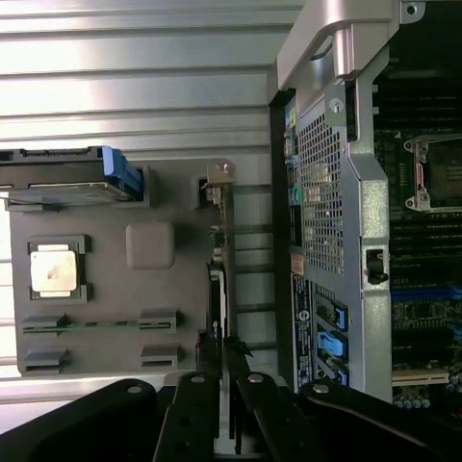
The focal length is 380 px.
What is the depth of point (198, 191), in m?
0.34
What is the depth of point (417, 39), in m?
0.27
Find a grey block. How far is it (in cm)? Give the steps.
Location: (150, 241)
Endpoints: (126, 245), (173, 245)
Span in the image = 173 - 126 = 47 px
Actual span ≈ 2.9 cm
Depth = focal length * actual span / span in the image = 380 * 2.9 / 47 = 23.4 cm
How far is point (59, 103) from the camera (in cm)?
37.2
